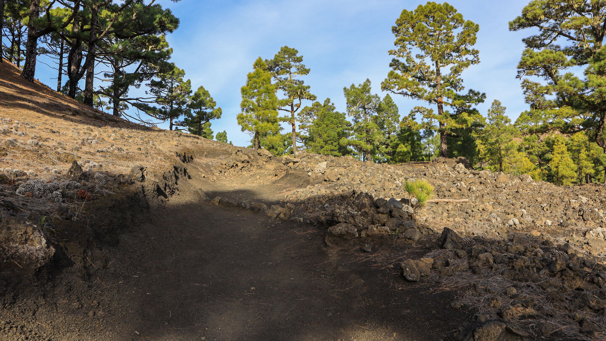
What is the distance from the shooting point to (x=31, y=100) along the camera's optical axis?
40.9 ft

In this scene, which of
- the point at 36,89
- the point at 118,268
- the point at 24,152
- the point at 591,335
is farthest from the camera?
the point at 36,89

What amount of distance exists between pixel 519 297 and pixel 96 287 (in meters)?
5.53

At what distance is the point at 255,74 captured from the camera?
28.2m

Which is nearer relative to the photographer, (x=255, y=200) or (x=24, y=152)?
(x=24, y=152)

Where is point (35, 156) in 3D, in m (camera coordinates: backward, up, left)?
(-6.29, 0.30, 5.81)

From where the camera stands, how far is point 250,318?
4129 millimetres

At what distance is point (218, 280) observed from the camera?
5203 mm

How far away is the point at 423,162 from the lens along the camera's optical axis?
22.5 m

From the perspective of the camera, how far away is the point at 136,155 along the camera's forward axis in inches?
370

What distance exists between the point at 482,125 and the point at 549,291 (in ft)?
70.4

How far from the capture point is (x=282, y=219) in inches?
330

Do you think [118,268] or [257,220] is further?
[257,220]

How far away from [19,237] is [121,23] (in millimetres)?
17825

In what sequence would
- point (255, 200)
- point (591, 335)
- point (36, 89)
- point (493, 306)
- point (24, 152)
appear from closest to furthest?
point (591, 335)
point (493, 306)
point (24, 152)
point (255, 200)
point (36, 89)

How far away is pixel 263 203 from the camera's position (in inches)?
395

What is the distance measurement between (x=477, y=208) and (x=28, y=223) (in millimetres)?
9541

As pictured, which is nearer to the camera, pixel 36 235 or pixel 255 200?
pixel 36 235

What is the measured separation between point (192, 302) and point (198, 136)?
17.7 meters

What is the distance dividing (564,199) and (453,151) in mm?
23212

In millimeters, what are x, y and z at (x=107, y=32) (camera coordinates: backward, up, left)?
(-17234, 8224, 11628)

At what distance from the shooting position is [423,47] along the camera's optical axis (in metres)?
21.8

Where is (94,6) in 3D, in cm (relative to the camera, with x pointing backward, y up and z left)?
(-1644, 928, 1183)
